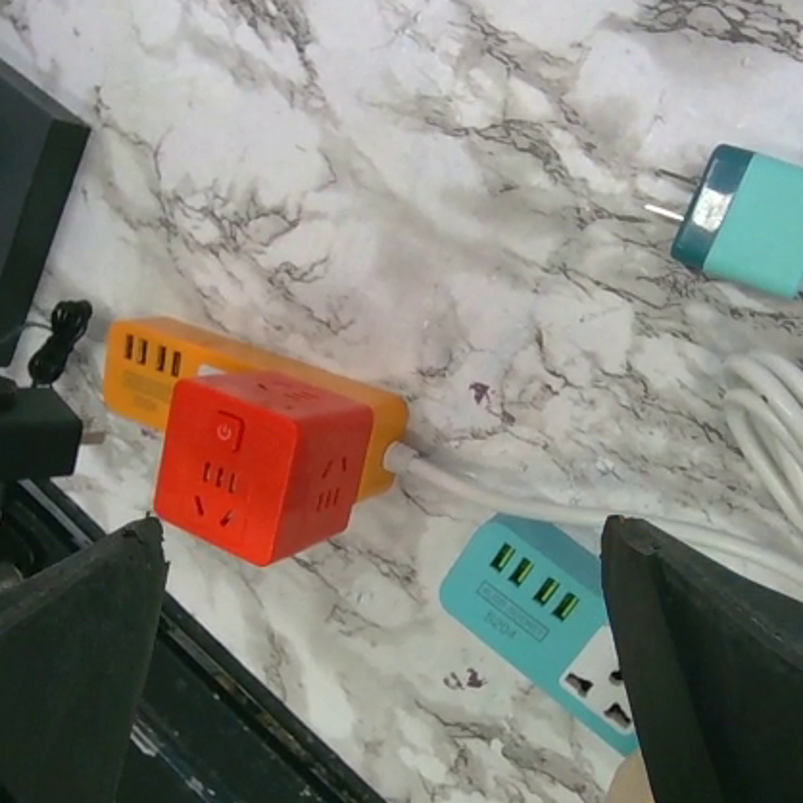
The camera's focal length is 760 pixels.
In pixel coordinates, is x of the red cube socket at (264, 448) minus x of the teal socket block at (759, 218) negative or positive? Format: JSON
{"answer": "negative"}
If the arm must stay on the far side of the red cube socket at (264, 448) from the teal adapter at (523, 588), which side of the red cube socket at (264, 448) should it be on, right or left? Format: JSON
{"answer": "left"}
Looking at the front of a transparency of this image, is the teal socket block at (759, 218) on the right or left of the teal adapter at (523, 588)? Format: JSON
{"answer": "right"}
